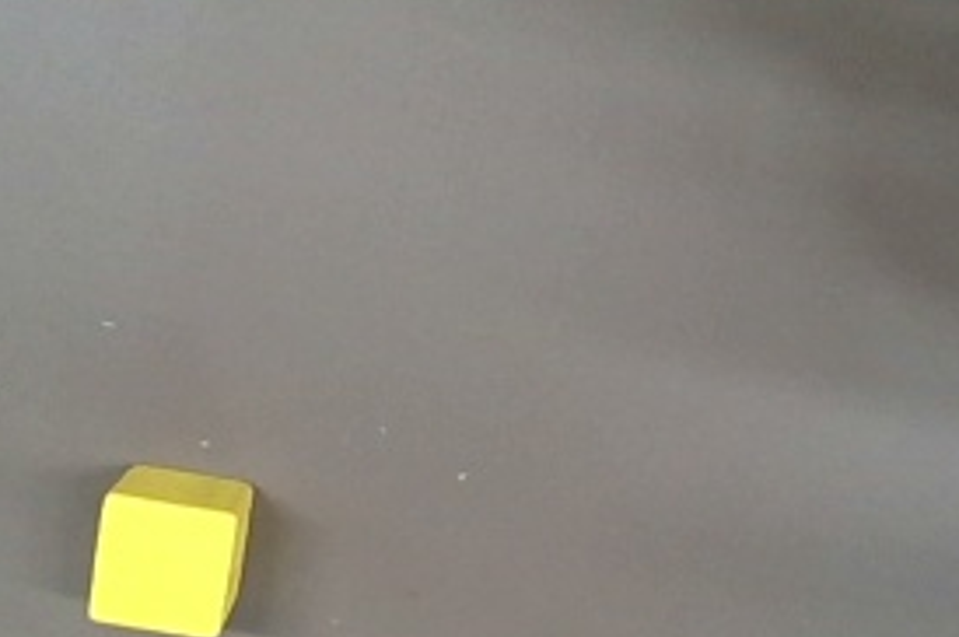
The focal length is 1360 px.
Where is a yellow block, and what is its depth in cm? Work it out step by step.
Pixel: (169, 533)
Endpoints: (100, 541), (242, 562)
Span in pixels = √((242 − 100)² + (562 − 541)²) = 144 px
True span ≈ 5.3 cm
Depth = focal length × true span ÷ span in pixels = 1360 × 5.3 ÷ 144 = 50.1 cm
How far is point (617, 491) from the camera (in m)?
0.54
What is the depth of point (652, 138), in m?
0.52
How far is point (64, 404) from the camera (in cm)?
53.8
